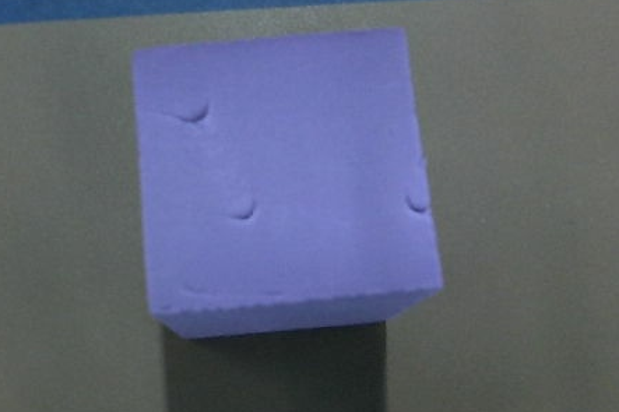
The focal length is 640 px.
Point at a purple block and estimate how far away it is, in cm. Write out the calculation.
Pixel: (281, 185)
Endpoints: (141, 195), (425, 171)
Size in the image = sqrt((425 - 141)^2 + (195 - 171)^2) = 285 px
Real size ≈ 6.1 cm
Distance = focal length * real size / size in the image = 640 * 6.1 / 285 = 13.7 cm
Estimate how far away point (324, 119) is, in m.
0.14
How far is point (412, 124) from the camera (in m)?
0.14
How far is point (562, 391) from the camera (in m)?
0.19
